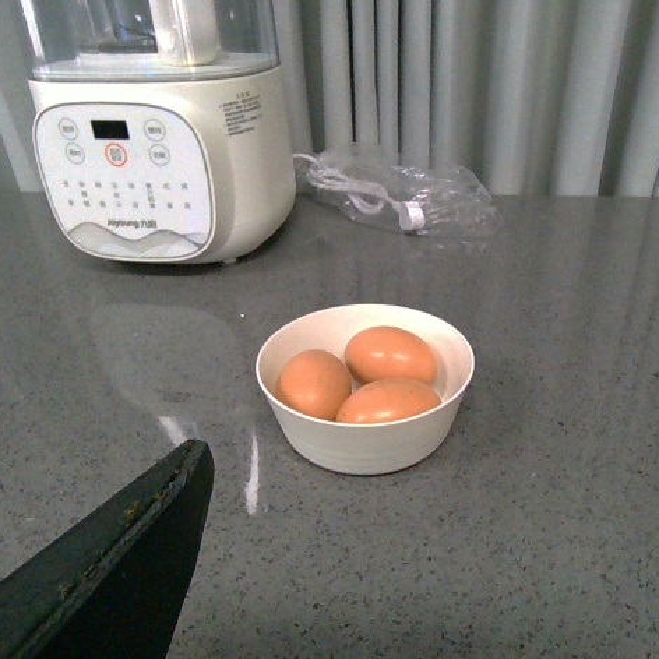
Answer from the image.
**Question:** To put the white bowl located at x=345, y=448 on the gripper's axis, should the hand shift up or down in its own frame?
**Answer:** down

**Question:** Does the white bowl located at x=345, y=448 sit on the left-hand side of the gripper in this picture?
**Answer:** Yes.

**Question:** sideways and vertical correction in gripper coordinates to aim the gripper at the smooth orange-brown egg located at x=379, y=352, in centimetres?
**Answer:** left: 1.1, then down: 10.5

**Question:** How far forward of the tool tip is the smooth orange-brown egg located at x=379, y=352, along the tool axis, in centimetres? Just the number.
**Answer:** 20.0

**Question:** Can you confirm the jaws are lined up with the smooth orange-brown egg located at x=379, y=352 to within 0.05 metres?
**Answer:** No.

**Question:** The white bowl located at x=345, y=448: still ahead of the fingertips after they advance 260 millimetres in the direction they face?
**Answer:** No.

